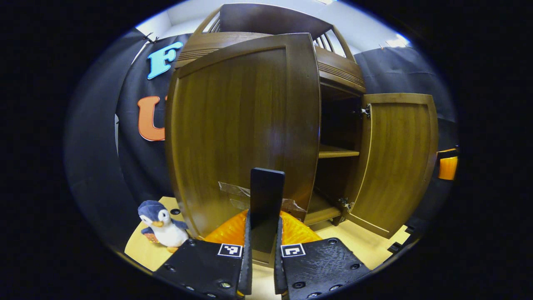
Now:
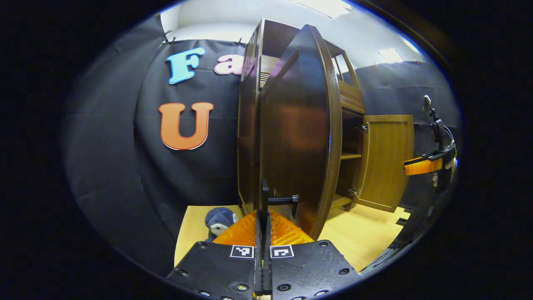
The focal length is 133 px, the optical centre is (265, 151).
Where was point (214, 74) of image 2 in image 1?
hidden
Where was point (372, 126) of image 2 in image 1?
[376, 109]
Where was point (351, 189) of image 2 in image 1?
[343, 199]
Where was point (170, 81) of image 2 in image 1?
[148, 77]
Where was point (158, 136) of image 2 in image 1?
[136, 129]
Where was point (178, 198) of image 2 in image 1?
[154, 189]
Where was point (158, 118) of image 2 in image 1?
[137, 112]
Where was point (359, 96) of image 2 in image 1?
[355, 70]
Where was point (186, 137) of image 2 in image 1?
[159, 128]
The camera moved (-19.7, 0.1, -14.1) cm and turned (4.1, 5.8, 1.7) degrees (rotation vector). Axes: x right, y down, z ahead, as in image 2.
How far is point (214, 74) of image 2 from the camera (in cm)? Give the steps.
Same point in image 1: hidden, so can't triangulate
Depth by eye ≈ 65.5 cm
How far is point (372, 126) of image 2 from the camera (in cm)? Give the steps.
Same point in image 1: (376, 109)
Lens distortion: too large to triangulate
Depth by eye ≈ 44.9 cm
